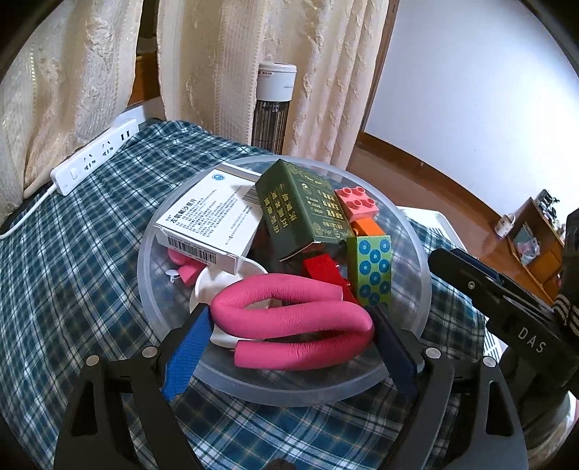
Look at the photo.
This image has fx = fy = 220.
**What's the z-distance of the point at (266, 66) from the camera (centimeters)? Tell me briefly.**
Somewhere near 39.4 cm.

**Depth estimate for the point at (423, 238), please. Measure in centimeters. Tell me briefly.**
Roughly 22.7 cm from the viewpoint.

**which of the point at (263, 192) and the point at (439, 199) does the camera see from farther away
Answer in a sentence.**
The point at (439, 199) is further.

**Q: distance between the point at (439, 199) and the point at (404, 121) (centimeters)? Tell me briefly.**
88.8 cm or so.

